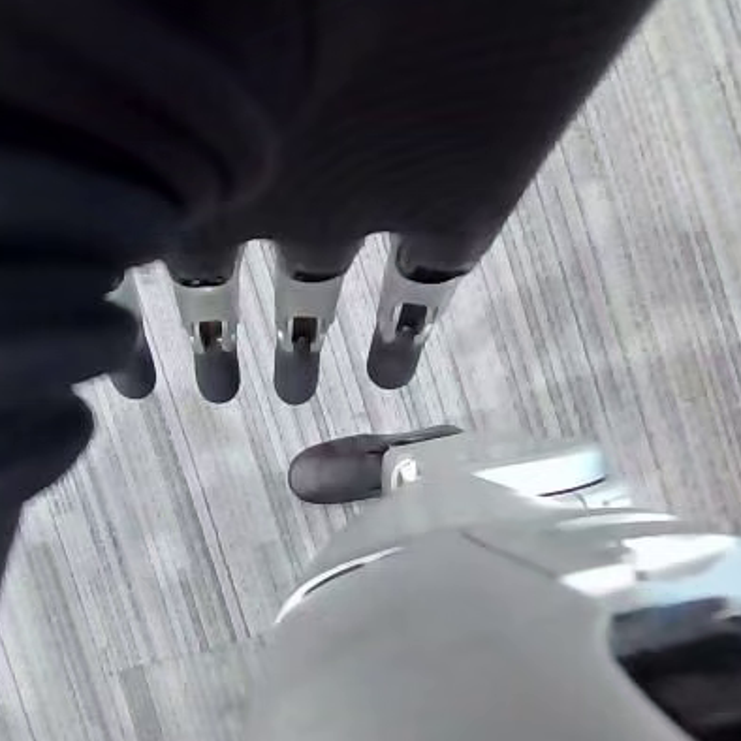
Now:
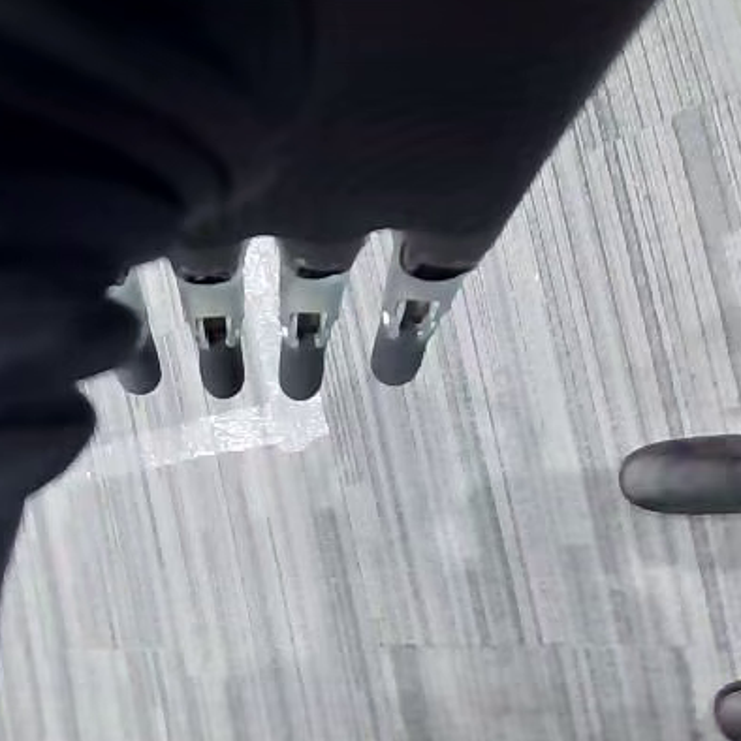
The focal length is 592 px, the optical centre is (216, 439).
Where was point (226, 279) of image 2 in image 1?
on the gripper
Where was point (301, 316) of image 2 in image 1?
on the gripper
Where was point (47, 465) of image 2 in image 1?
on the gripper
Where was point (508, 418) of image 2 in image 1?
[198, 430]
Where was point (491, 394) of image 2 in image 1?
[181, 408]
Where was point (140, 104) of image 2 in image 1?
on the gripper
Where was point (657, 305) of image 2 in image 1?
hidden
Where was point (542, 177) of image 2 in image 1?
hidden
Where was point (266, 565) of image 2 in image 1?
out of view
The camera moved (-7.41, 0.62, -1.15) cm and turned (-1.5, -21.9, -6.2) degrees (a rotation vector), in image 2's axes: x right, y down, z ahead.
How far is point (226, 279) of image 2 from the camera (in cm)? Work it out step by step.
Same point in image 1: it moves with the camera, so can't triangulate
Estimated depth ≈ 14.4 cm
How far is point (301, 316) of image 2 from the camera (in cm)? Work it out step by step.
Same point in image 1: it moves with the camera, so can't triangulate
Estimated depth ≈ 16.0 cm
